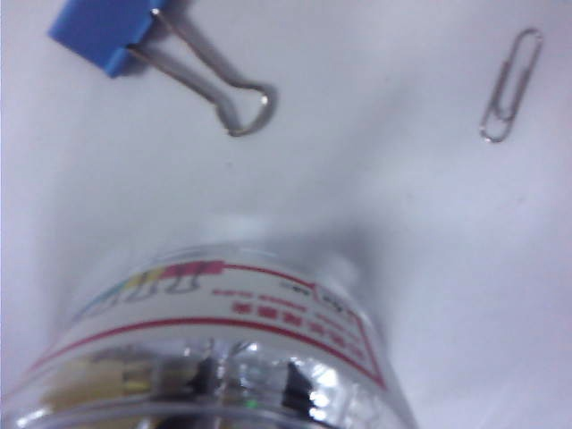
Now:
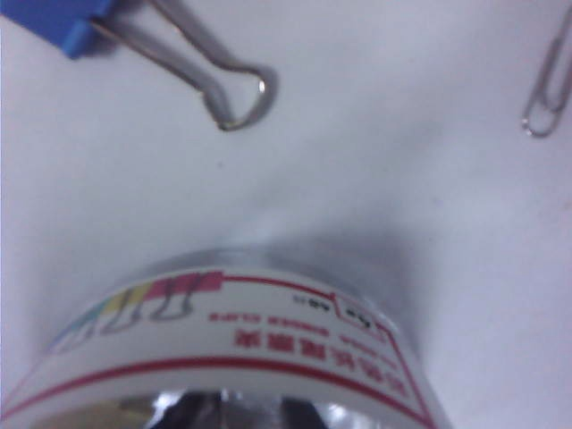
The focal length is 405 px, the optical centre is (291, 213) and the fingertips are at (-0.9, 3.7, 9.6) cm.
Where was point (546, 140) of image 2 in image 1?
[501, 144]
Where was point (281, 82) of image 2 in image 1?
[280, 97]
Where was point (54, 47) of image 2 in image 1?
[99, 69]
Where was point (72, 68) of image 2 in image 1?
[111, 85]
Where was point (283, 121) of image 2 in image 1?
[282, 129]
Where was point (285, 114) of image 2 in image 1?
[283, 124]
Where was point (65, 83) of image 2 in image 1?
[104, 98]
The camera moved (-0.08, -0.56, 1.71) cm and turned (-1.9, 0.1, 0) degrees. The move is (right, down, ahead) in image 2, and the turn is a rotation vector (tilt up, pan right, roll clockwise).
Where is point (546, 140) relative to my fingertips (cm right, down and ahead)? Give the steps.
In image 1: (501, 144)
Lens distortion: small
Without the rotation = (501, 144) rotated by (1.9, -0.1, 0) degrees = (501, 130)
Disparity in x = 501 − 546 = -45 px
Pixels from centre = 501 − 291 = 210 px
Depth = (focal length × move right − pixels from centre × move ahead) ÷ disparity = (405 × (-0.08) − 210 × 1.71) ÷ (-45) = (-32.4 − 359.1) ÷ (-45) = -391.5 ÷ (-45) = 8.7 cm
Right of the camera = (x − centre x) × depth ÷ focal length = (546 − 291) × 8.7 ÷ 405 = 5.5 cm
Down from the camera = (y − centre y) × depth ÷ focal length = (140 − 213) × 8.7 ÷ 405 = -1.6 cm
From the fingertips = (right, down, depth) − fingertips = (5.5, -1.6, 8.7) − (-0.9, 3.7, 9.6) = (6.4, -5.3, -0.9) cm
Between the fingers? no
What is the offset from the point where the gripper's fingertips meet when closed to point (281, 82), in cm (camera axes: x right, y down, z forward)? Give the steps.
In image 1: (280, 97)
Lens distortion: small
Without the rotation = (280, 97) rotated by (1.9, -0.1, 0) degrees = (279, 82)
Disparity in x = 279 − 281 = -2 px, too small to triangulate
Depth by eye ≈ 8.3 cm
Right of the camera = (x − centre x) × depth ÷ focal length = (281 − 291) × 8.3 ÷ 405 = -0.2 cm
Down from the camera = (y − centre y) × depth ÷ focal length = (82 − 213) × 8.3 ÷ 405 = -2.7 cm
From the fingertips = (right, down, depth) − fingertips = (-0.2, -2.7, 8.3) − (-0.9, 3.7, 9.6) = (0.7, -6.4, -1.3) cm
Between the fingers? no
